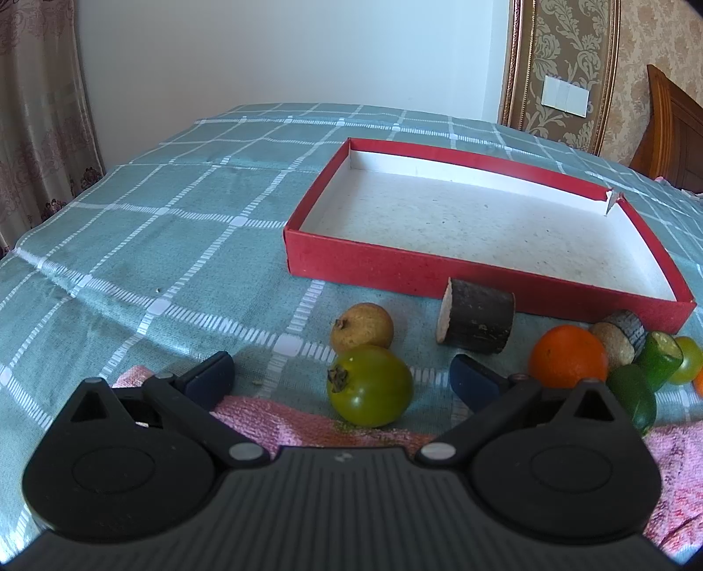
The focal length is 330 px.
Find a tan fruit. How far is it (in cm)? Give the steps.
Location: (364, 324)
Endpoints: (332, 330), (392, 323)
Size in pixels = √((392 - 332)² + (330 - 323)²) = 60 px
Physical size ≈ 2.8 cm
Distance from the camera = focal length · physical size / size in pixels = 330 · 2.8 / 60 = 15.4 cm
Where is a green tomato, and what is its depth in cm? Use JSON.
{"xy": [369, 383], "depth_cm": 11.9}
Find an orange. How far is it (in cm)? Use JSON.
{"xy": [567, 355], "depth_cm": 11.9}
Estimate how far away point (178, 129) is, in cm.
79.7
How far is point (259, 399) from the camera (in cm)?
13.0
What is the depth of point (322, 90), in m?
0.762
